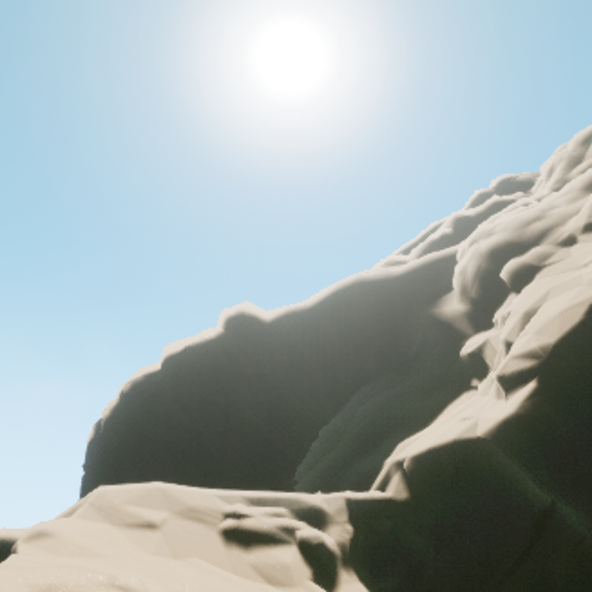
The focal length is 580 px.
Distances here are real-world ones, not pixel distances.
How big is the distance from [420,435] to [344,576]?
551cm

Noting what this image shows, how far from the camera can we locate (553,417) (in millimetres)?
12613

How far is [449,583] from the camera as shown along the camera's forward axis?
13.0 meters

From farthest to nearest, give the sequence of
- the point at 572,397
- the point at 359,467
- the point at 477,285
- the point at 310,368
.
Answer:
the point at 310,368 > the point at 477,285 > the point at 359,467 > the point at 572,397

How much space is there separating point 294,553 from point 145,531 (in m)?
3.43

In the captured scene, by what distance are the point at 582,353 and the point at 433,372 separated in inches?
368

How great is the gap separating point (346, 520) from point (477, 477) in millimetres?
3388

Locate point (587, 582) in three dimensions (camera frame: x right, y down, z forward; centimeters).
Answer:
(551, 542, 1121)

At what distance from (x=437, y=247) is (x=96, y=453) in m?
23.7

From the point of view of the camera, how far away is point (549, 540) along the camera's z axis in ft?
41.0

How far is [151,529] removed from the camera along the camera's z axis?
32.1 ft

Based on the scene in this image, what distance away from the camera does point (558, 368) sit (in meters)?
13.7

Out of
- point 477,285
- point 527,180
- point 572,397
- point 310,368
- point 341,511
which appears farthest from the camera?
point 527,180

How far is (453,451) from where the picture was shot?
14.9 m

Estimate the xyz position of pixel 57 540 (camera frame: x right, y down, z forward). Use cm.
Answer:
(-336, 343, 812)

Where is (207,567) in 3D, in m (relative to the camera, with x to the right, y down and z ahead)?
(-1.46, 4.44, 9.53)

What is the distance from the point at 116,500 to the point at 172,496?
135 cm

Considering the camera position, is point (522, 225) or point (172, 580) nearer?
point (172, 580)

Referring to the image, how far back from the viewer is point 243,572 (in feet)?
33.8

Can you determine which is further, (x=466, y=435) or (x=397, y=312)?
(x=397, y=312)

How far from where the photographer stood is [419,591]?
1340cm

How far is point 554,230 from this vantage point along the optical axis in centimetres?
2195

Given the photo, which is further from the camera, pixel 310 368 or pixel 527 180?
pixel 527 180
